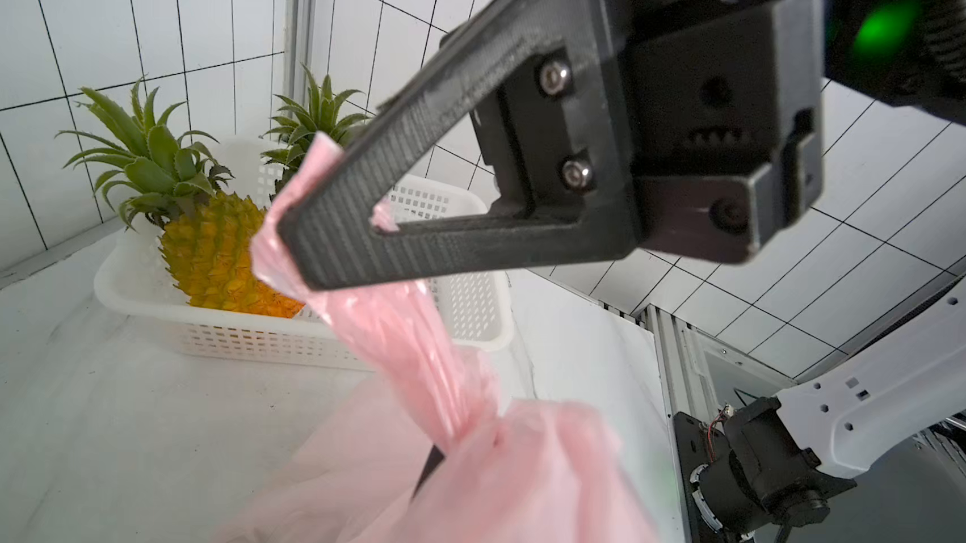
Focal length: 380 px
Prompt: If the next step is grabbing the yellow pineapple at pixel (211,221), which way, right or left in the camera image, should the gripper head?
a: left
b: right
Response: a

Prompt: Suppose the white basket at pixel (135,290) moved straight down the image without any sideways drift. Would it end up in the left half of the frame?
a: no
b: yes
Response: b

